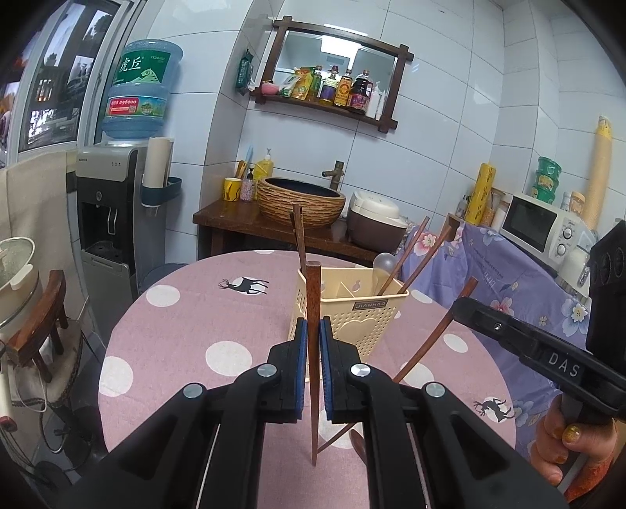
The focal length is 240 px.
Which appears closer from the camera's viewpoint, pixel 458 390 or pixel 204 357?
pixel 204 357

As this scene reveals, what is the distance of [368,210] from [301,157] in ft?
1.88

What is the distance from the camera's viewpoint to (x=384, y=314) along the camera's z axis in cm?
30.7

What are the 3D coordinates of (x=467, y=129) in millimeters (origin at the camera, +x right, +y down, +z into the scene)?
(933, -807, 1071)

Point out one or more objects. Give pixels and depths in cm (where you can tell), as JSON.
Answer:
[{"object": "brown wooden chopstick", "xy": [313, 290]}, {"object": "woven basin", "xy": [305, 202]}, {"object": "water dispenser", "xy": [114, 219]}, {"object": "microwave", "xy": [544, 227]}, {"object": "rice cooker", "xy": [376, 223], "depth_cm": 83.0}, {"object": "pink dotted table", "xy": [196, 313], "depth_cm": 38.6}]

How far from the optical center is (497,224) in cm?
97.7

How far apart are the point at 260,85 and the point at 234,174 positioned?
0.51m

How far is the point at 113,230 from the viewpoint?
637mm

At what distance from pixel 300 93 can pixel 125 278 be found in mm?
1117

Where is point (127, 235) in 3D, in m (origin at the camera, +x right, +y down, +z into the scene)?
(-0.647, -0.095, 0.647)

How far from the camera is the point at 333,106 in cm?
99.2

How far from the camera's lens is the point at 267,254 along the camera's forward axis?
0.67m

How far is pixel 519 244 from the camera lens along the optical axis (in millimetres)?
804

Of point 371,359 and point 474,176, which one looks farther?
point 474,176

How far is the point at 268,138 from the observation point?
113.1cm

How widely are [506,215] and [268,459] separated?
1.33 m

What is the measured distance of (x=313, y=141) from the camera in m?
1.15

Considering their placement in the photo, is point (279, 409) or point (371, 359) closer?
point (279, 409)
